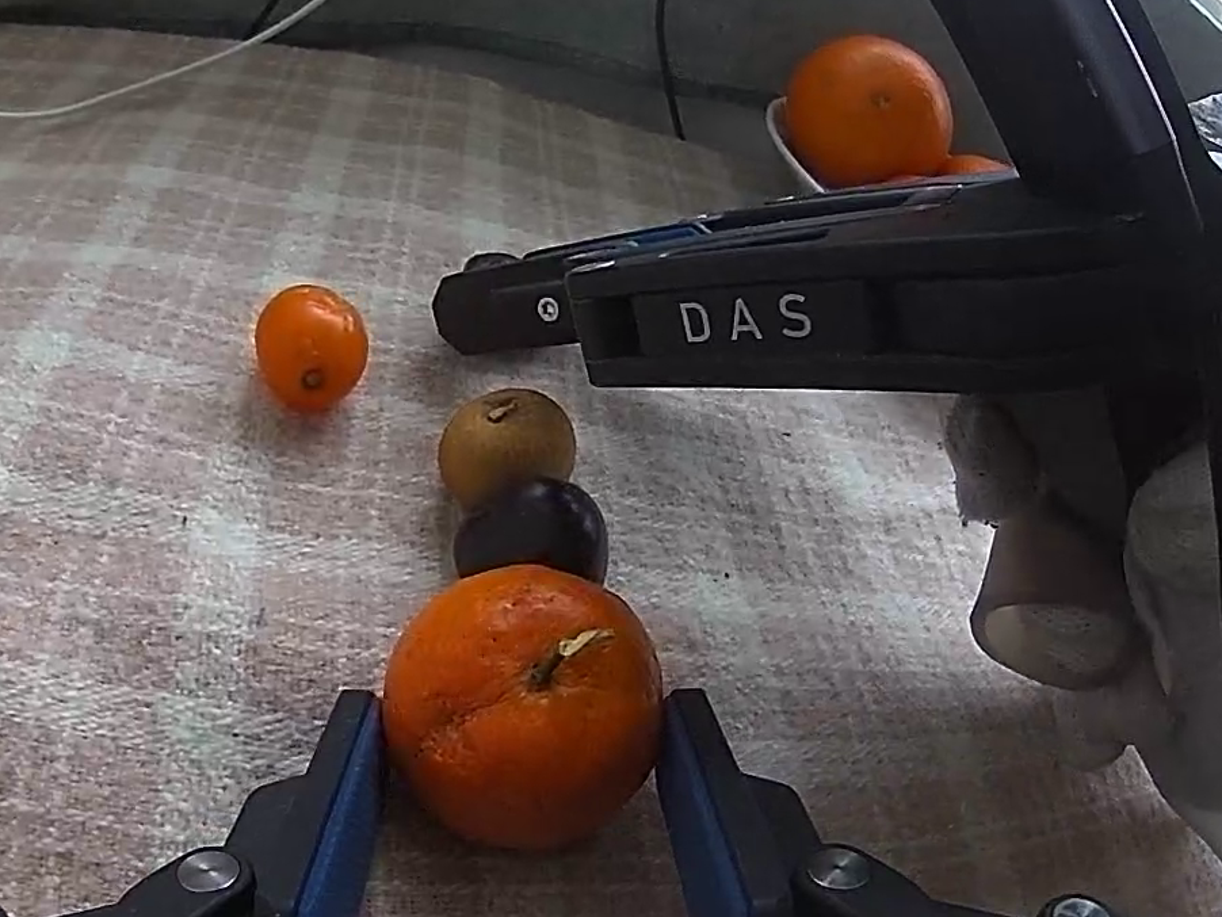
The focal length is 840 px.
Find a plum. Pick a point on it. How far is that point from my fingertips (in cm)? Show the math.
Where the fingertips would meet: at (522, 713), depth ~ 13.1 cm
Plum: at (539, 528), depth ~ 13.6 cm
Ahead = object depth - fingertip depth = 13.6 - 13.1 = 0.5 cm
Right of the fingertips ~ 0.3 cm
Down from the fingertips ~ -2.9 cm
Straight-line distance = sqrt(ahead**2 + right**2 + down**2) = sqrt(0.5**2 + 0.3**2 + (-2.9)**2) = 3.0 cm
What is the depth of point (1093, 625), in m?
0.120
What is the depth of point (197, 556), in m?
0.135
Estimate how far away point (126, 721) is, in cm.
11.1
